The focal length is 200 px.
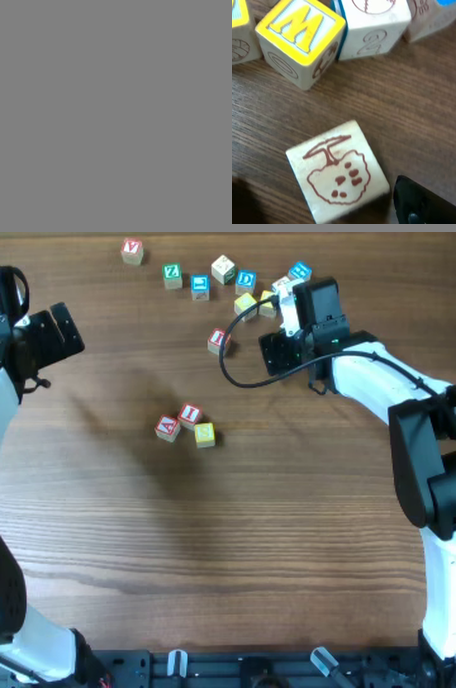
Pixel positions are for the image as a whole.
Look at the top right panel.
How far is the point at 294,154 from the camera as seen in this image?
73 mm

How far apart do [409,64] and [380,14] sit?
4.1 cm

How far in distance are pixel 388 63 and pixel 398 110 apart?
2.8cm

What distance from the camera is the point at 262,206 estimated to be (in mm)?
93

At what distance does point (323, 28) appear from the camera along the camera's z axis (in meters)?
0.087

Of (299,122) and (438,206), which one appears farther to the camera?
(299,122)

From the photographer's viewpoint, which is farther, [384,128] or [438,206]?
[384,128]

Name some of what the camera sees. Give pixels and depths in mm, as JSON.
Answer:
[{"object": "red drawing", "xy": [336, 171], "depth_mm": 75}]

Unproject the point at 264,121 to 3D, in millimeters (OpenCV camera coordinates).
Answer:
(-42, 5, 102)

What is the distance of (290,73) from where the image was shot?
0.323ft

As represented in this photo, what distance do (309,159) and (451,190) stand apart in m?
0.081

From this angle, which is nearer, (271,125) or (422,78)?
(271,125)

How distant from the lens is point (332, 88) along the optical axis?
0.373 feet

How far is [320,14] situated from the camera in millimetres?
89

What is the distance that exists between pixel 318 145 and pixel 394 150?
0.170 feet

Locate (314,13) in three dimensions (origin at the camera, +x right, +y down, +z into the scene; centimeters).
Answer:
(-1.3, -4.4, 8.8)

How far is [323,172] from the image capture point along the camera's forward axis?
0.242ft

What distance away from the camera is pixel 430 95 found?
0.124 metres
